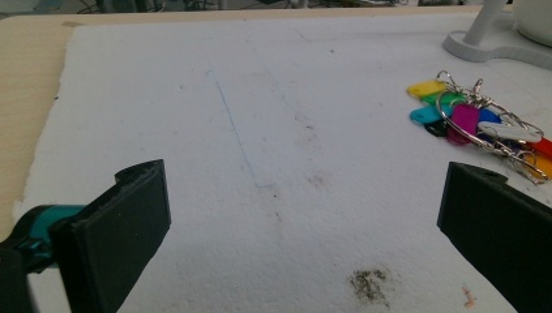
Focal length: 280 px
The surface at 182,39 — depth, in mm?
317 millimeters
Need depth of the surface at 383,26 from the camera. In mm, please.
404 millimeters
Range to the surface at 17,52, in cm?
29 centimeters
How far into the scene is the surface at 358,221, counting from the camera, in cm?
18 centimeters
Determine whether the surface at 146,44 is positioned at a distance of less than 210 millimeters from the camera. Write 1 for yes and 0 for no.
0
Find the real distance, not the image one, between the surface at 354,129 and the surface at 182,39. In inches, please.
9 inches
